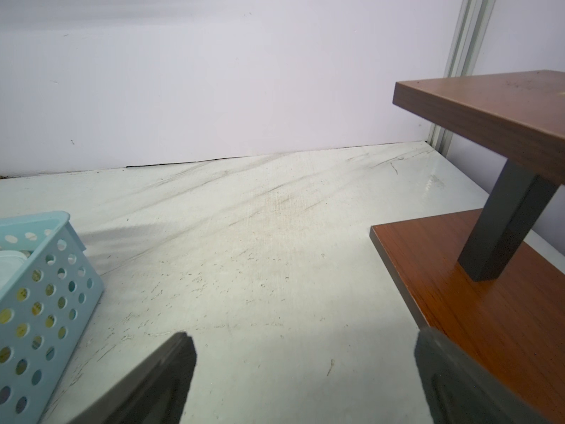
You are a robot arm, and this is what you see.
The forward distance from the fingertips along the tool axis to the light blue basket near (25, 333) is 41 millimeters.
The lateral move that lines the hand up with the light blue basket near (25, 333) is 183 millimeters to the left.
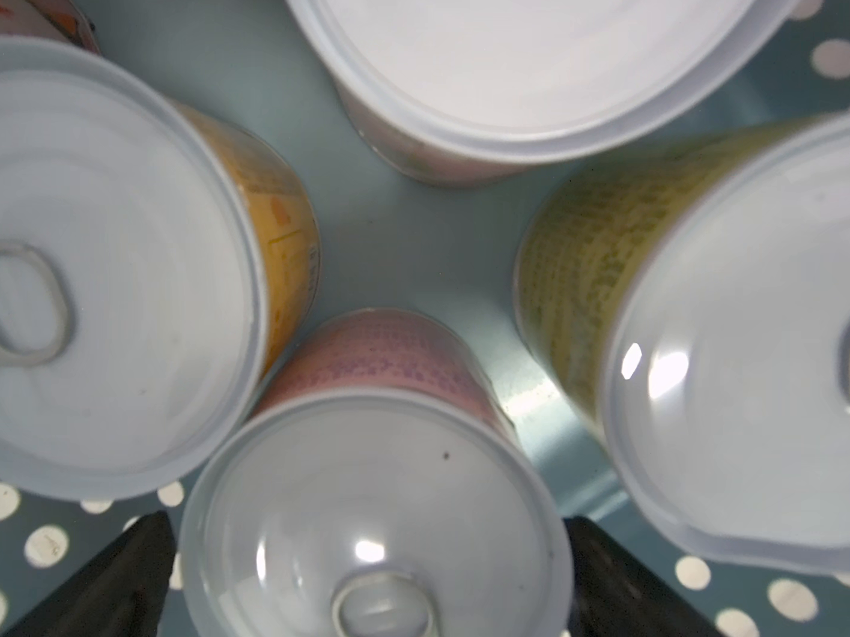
The forward distance from the fingertips along the tool axis to the white lid near (19, 143) is 7 millimeters.
The lateral move that lines the hand up with the white lid near (19, 143) is 56 millimeters to the left.
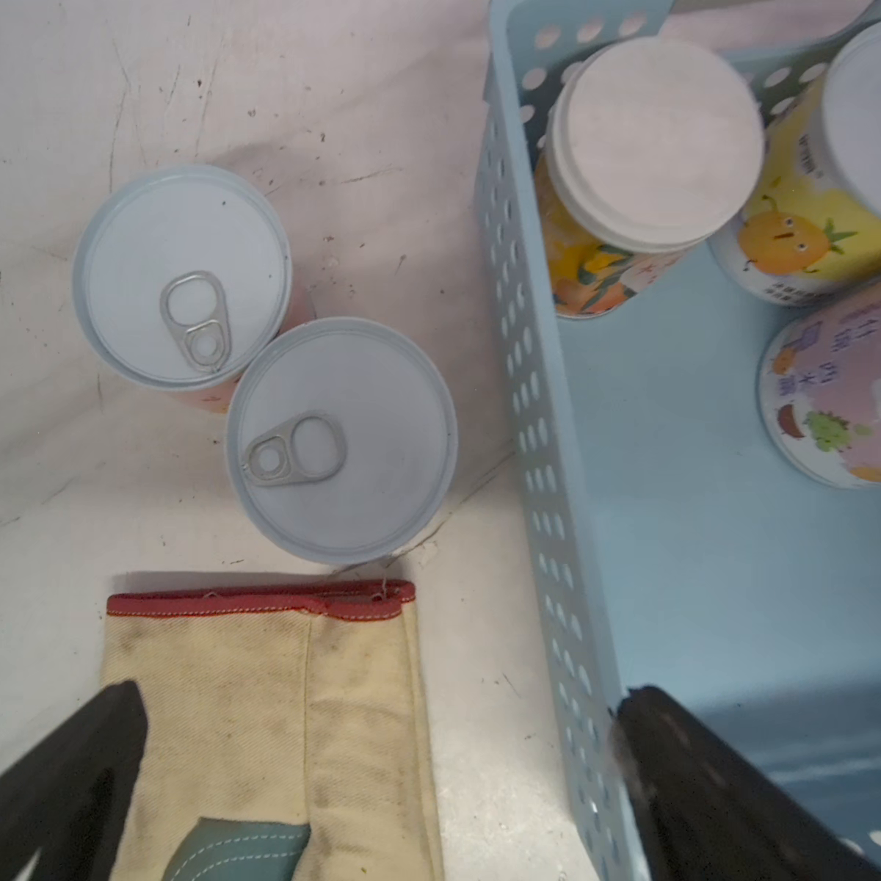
The forward distance from the fingertips along the tool axis to the basket near (876, 634) is 86 millimeters.
The lateral move that lines the hand up with the basket near (876, 634) is 204 millimeters to the right.
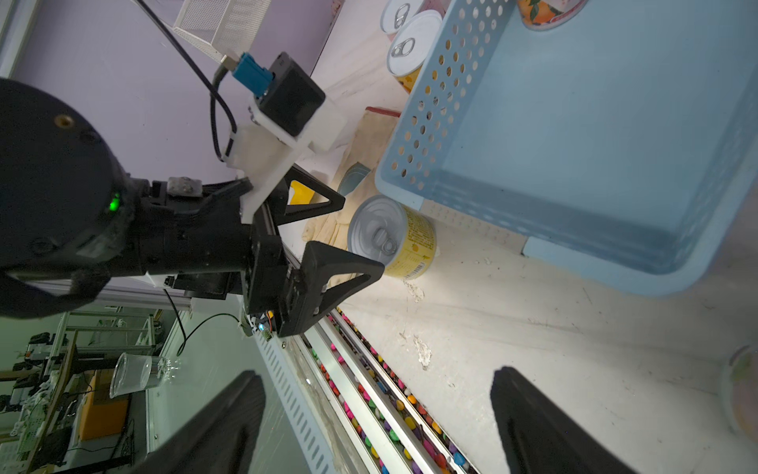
The forward distance from the fingertips along the tool axis to the yellow can near (391, 234) is 165 millimeters.
The lateral move that lines the hand up with the shallow light blue plastic basket near (577, 135) is 171 millimeters to the right.
